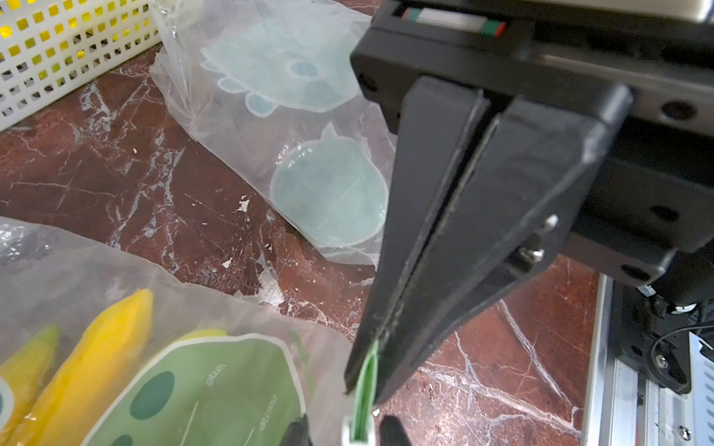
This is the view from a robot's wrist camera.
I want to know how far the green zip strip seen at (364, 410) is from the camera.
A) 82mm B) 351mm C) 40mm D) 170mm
A
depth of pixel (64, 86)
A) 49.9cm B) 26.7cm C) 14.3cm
B
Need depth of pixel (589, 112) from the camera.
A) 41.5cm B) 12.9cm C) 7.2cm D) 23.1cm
C
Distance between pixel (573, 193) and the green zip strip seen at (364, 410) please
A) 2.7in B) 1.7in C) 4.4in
A
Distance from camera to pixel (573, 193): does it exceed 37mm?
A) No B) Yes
B
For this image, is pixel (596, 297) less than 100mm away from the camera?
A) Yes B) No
B
